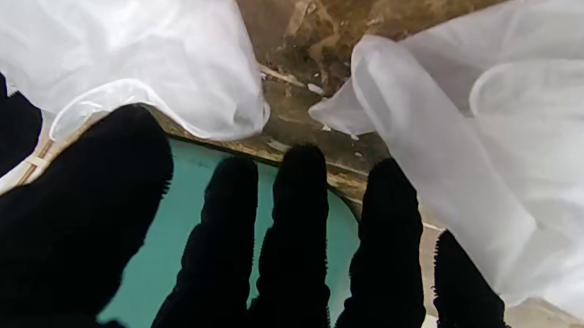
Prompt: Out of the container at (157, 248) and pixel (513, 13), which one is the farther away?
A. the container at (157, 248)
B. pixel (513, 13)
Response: A

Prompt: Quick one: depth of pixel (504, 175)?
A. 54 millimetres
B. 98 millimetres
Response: B

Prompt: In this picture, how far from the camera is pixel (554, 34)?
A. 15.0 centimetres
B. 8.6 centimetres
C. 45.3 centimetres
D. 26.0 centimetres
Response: B

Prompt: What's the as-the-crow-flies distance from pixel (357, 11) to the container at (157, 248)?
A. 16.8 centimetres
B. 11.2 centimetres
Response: A

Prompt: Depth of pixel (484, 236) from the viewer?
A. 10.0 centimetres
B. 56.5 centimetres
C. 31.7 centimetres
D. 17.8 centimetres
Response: A

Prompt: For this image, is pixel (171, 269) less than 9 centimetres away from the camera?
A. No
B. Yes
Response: A

